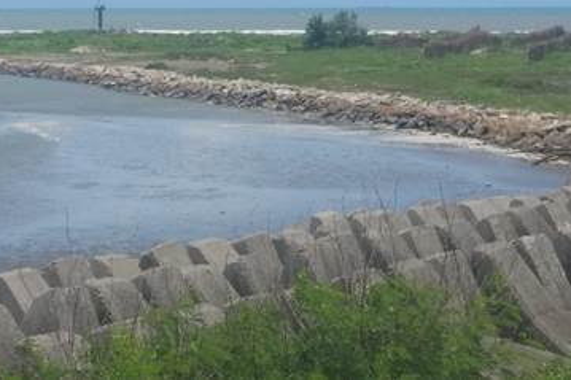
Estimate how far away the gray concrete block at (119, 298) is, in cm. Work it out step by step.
Endpoints: (92, 301), (145, 301)
Real size ≈ 32.3 cm
Size in pixels = 145 − 92 = 53 px
Focal length ≈ 1360 px
Distance from the camera = focal length × real size / size in pixels = 1360 × 32.3 / 53 = 828.8 cm
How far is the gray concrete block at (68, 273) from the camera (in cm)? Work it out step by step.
Endpoints: (43, 275), (91, 267)
Real size ≈ 35.4 cm
Size in pixels = √((91 − 43)² + (275 − 267)²) = 49 px
Distance from the camera = focal length × real size / size in pixels = 1360 × 35.4 / 49 = 982.5 cm
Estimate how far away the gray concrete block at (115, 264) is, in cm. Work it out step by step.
Endpoints: (91, 266), (139, 266)
Real size ≈ 36.5 cm
Size in pixels = 139 − 91 = 48 px
Distance from the camera = focal length × real size / size in pixels = 1360 × 36.5 / 48 = 1034.2 cm
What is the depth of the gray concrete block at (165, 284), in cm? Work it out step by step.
Endpoints: (137, 287), (188, 287)
Real size ≈ 33.0 cm
Size in pixels = 188 − 137 = 51 px
Distance from the camera = focal length × real size / size in pixels = 1360 × 33.0 / 51 = 880.0 cm
